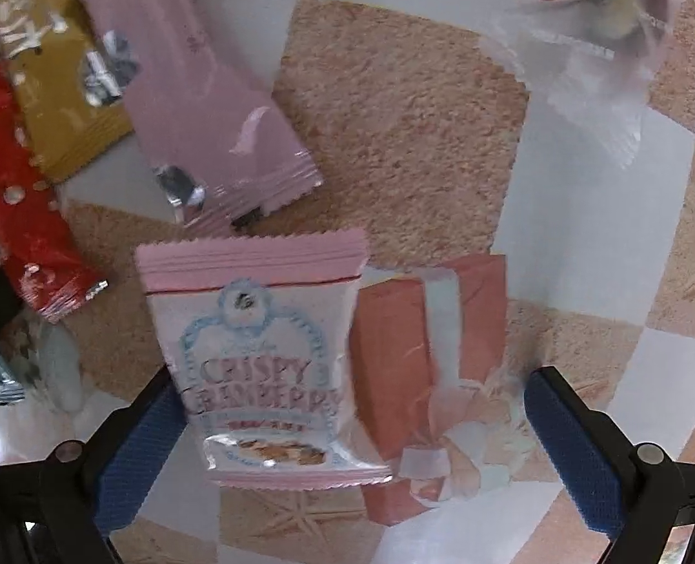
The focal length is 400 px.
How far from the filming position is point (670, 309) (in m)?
0.125

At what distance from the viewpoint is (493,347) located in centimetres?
13.0

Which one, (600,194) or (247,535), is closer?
(600,194)

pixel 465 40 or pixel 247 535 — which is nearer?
pixel 465 40

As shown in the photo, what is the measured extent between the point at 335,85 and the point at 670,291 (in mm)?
149

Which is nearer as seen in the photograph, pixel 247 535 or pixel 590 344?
pixel 590 344

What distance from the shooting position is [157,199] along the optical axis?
11.8 centimetres

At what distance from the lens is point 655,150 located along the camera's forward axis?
0.106 meters

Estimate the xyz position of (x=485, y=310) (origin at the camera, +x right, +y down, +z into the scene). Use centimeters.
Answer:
(4.5, 1.0, 12.6)

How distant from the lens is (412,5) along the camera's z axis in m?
0.097

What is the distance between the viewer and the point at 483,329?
0.128 m

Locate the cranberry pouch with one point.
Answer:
(266, 361)

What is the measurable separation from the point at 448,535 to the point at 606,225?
155 mm

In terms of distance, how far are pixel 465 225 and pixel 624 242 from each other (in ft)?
0.210

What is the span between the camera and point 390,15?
0.323 ft

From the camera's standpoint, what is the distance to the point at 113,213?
0.121 metres

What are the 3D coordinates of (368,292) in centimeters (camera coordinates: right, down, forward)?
(0.6, 0.3, 12.3)

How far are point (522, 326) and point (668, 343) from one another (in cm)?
7.9
